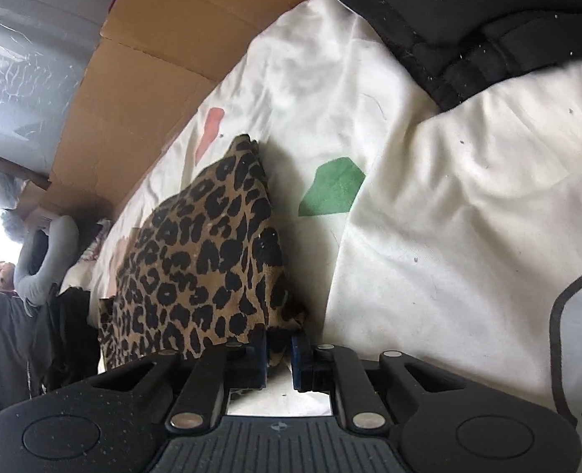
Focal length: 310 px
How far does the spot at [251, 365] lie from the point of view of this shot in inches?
3.5 in
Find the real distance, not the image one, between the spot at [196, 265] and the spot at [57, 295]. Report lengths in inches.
19.4 in
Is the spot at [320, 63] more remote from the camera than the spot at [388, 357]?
yes
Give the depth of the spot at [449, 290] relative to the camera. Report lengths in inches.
4.0 in
